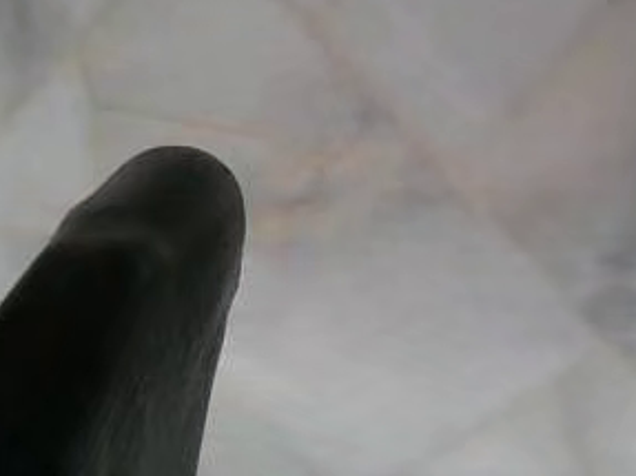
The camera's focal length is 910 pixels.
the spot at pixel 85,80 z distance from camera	65.1 centimetres
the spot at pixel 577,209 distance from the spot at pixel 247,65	24.4 centimetres
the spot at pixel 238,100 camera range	62.7 centimetres
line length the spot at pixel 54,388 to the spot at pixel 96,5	60.9 centimetres
